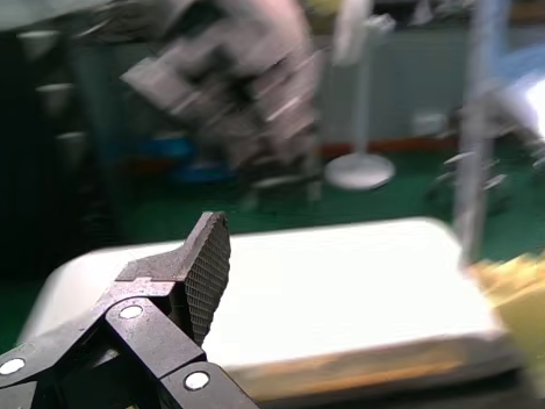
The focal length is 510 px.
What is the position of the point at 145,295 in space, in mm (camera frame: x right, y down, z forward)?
(-26, 19, 114)

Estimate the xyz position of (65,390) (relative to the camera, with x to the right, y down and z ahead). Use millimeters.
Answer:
(-36, 33, 98)

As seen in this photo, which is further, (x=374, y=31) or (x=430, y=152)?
(x=430, y=152)

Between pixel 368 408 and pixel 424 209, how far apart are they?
211.4 cm

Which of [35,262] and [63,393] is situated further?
[35,262]

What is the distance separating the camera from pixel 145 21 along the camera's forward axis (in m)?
2.207

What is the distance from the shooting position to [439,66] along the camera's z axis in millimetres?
2611

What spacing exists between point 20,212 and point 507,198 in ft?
7.205

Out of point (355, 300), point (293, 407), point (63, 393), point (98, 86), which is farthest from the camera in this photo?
point (98, 86)

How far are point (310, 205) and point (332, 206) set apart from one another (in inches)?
4.47

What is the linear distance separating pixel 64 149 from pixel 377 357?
1688 millimetres

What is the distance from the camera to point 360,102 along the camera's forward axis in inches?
99.84

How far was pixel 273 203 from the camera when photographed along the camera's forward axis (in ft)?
8.605

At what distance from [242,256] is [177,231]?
1.773 m

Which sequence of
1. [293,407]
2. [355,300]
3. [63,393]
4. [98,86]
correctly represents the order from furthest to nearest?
[98,86] > [355,300] > [293,407] > [63,393]

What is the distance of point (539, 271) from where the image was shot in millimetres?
698

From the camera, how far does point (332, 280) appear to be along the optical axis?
70.5cm

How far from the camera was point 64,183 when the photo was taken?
2014 millimetres

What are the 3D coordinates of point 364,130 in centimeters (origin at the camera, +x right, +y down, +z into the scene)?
(48.7, -39.1, 264.3)

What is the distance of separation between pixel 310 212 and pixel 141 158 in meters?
0.964

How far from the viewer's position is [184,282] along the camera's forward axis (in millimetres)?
119

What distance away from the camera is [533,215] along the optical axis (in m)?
2.355
